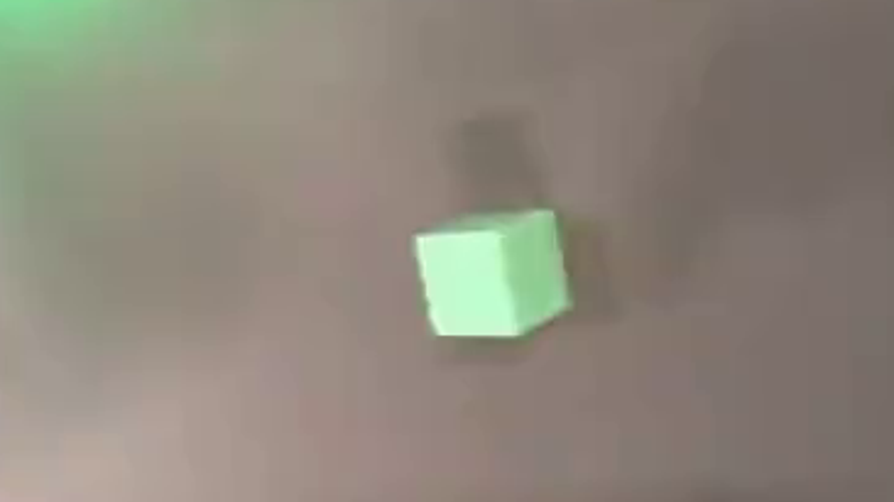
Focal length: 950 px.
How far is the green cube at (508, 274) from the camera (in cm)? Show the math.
Real size ≈ 2.8 cm
Edges: (421, 288), (564, 266)
Apparent size = √((564 − 421)² + (288 − 266)²) = 145 px
Depth = focal length × real size ÷ apparent size = 950 × 2.8 ÷ 145 = 18.3 cm
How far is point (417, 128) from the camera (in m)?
0.199
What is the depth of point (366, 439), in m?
0.242
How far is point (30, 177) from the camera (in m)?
0.316
